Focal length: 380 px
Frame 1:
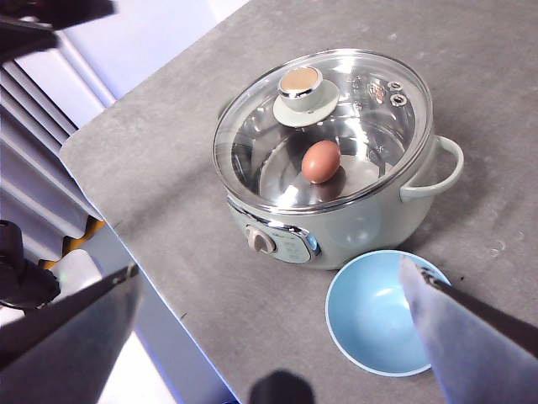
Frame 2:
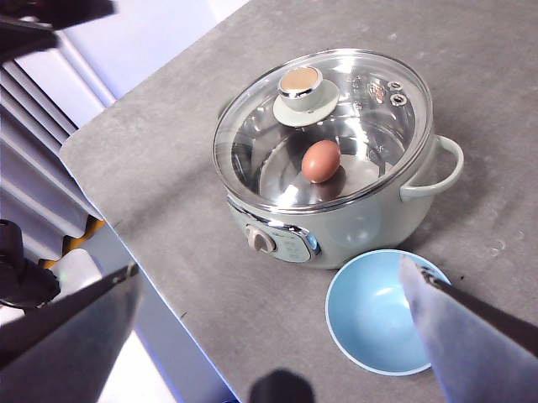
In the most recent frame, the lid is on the right.
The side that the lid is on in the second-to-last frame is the right.
